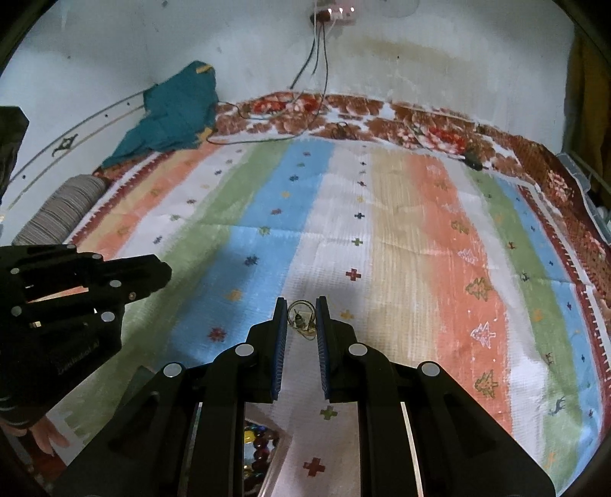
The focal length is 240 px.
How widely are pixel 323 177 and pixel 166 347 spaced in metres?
0.417

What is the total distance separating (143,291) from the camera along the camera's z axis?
0.365 ft

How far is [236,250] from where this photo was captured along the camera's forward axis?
0.341 m

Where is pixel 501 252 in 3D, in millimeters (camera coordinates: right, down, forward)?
(358, 4, 317)

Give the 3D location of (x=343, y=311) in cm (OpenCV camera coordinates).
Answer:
(4.5, 7.1, 26.4)

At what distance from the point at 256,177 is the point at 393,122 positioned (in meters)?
0.535

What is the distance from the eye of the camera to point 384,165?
20.27 inches

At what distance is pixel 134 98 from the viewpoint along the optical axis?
75.5cm

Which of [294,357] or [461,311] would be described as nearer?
[294,357]

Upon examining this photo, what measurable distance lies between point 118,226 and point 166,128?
1.615 feet

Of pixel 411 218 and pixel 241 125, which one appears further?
pixel 241 125

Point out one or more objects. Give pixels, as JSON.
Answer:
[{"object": "hoop", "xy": [300, 317]}]

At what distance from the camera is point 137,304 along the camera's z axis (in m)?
0.264

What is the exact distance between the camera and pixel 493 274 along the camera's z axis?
28.5 cm

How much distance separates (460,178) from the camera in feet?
1.594

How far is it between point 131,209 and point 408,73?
1.010 metres

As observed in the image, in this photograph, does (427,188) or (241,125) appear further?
(241,125)

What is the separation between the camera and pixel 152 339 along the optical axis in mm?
232
